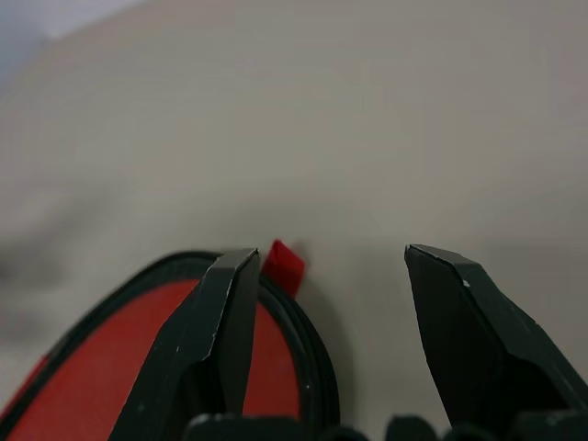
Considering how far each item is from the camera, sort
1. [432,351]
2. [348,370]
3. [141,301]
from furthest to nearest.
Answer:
[141,301] → [348,370] → [432,351]

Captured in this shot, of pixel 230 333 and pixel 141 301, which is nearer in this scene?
pixel 230 333

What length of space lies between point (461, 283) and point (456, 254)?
0.016 m

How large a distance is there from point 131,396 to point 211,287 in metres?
0.023

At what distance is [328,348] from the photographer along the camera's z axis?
0.148 meters

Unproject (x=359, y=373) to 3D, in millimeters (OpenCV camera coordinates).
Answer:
(27, 59, 139)

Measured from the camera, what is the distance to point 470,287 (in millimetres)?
71

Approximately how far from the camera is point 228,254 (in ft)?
0.309

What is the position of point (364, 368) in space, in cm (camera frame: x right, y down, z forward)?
(2.9, 5.8, 14.0)

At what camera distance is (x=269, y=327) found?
0.151m

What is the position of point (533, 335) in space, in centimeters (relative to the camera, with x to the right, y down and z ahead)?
(4.3, 2.0, 6.3)

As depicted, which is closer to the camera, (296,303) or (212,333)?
(212,333)

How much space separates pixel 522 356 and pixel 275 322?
104mm

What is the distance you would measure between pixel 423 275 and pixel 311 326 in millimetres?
72

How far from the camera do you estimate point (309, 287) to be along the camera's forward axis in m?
0.169

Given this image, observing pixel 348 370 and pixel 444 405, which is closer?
pixel 444 405

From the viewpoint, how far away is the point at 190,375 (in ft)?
0.191

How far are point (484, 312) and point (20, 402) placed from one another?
259 mm

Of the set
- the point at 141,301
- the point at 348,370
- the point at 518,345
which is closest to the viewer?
the point at 518,345

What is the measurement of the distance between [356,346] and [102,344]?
149 mm

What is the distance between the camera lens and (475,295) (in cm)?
6.9

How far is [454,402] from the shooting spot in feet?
0.238

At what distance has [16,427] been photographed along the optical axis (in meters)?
0.203
